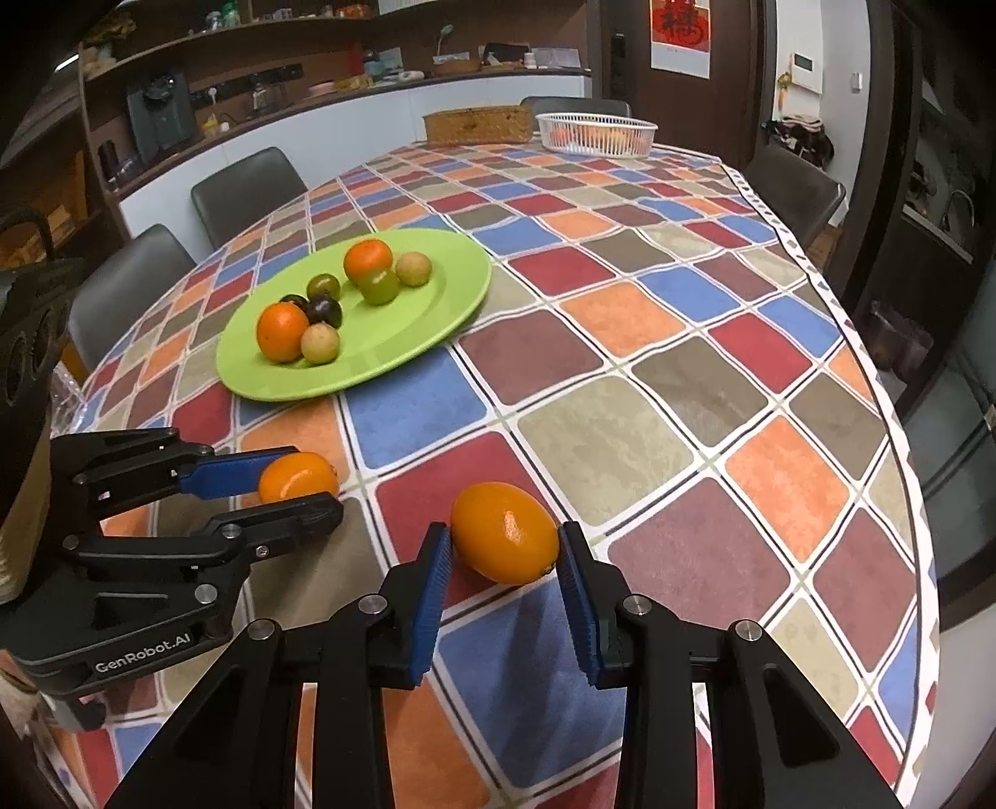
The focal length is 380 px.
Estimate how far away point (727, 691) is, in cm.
5.5
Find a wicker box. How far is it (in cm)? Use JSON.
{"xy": [475, 124], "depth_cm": 69.5}
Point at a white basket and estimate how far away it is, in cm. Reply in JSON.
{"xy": [572, 133], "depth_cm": 57.5}
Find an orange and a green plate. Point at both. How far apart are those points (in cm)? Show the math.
Orange: pixel (503, 529), depth: about 10.9 cm
Green plate: pixel (381, 338), depth: about 23.4 cm
Difference across the image: about 11.7 cm
Depth difference = 23.4 - 10.9 = 12.5 cm
Distance = sqrt(difference across the image^2 + depth difference^2) = sqrt(11.7^2 + 12.5^2) = 17.1 cm
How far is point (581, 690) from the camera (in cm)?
11.2
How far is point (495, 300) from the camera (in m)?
0.260
